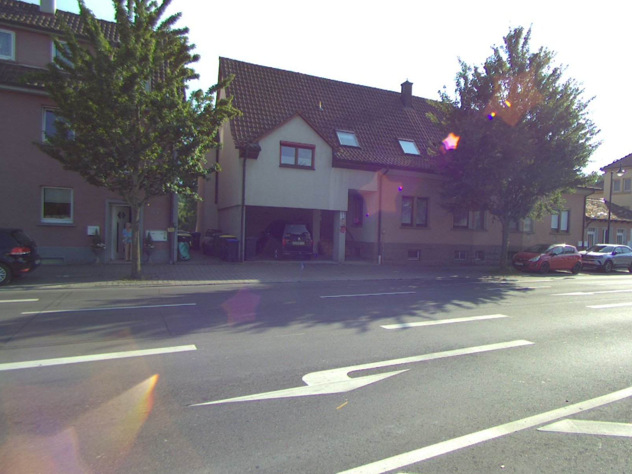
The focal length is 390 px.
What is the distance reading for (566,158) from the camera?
1652 centimetres

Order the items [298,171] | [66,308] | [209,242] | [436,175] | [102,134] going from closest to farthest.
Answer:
[66,308] < [102,134] < [298,171] < [209,242] < [436,175]

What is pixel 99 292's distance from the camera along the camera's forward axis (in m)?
9.65

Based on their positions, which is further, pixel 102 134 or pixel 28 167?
pixel 28 167

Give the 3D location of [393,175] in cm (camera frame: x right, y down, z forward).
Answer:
(402, -303, 1992)

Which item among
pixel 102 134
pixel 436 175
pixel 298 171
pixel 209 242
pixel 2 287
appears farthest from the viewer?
pixel 436 175

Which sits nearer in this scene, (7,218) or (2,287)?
(2,287)

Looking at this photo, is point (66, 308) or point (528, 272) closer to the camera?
point (66, 308)

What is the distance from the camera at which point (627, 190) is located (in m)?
33.8

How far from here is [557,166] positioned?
16514 mm

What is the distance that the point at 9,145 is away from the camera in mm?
13834

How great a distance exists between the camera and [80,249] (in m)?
14.8

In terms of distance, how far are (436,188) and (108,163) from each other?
45.3ft

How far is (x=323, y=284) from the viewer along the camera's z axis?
39.4ft

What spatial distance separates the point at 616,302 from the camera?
9.58 meters

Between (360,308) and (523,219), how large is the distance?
64.4 ft

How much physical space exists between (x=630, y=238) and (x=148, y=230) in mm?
32086

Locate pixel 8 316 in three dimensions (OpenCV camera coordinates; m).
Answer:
(-5.31, 1.33, 6.95)

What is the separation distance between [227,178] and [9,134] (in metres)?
8.01

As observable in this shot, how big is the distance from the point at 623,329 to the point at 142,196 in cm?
1268

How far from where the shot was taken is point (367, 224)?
20.1m

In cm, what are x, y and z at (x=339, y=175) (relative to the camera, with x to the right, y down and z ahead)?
(114, -285, 1873)

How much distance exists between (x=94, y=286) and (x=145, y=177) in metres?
3.73
